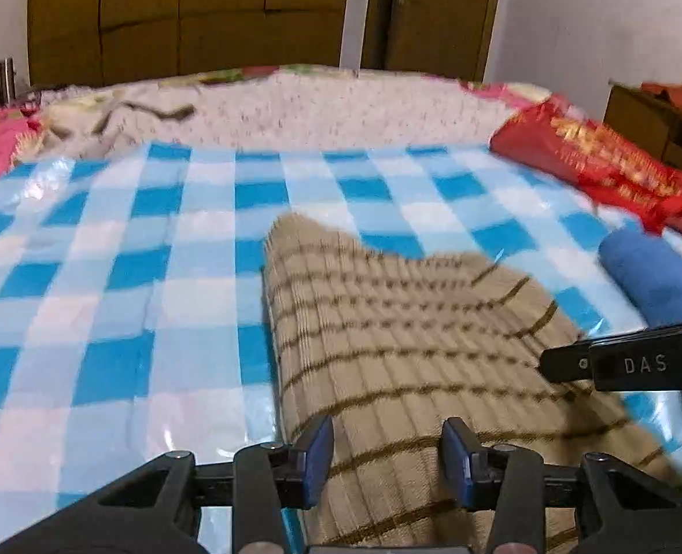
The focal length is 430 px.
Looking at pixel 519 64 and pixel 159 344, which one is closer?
pixel 159 344

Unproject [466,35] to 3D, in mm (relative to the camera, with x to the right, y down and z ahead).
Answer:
(810, -1707, 2574)

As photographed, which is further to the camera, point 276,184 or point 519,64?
point 519,64

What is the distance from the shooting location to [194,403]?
227mm

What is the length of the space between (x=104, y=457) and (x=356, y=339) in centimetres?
15.2

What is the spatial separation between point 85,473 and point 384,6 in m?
2.98

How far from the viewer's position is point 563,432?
17.6cm

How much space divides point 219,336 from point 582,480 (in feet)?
0.77

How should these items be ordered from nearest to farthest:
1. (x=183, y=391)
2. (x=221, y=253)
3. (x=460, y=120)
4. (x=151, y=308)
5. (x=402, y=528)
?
(x=402, y=528), (x=183, y=391), (x=151, y=308), (x=221, y=253), (x=460, y=120)

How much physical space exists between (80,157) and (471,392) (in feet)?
1.83

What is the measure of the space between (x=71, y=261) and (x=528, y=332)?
1.227 feet

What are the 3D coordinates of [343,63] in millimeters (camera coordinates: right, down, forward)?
(-12, -1305, 2412)

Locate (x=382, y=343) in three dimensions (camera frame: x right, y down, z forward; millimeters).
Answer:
(21, 33, 214)

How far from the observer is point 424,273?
294 millimetres

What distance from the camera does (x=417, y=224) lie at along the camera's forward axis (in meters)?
0.43

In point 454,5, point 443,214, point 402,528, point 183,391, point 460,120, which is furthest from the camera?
point 454,5

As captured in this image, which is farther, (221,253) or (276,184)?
(276,184)

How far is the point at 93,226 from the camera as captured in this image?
14.94 inches

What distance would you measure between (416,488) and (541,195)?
1.384 feet

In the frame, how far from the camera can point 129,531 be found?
0.190 ft

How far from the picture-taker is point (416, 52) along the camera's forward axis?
2.57 m

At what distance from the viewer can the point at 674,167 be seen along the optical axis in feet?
3.64

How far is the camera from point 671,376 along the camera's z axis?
116mm
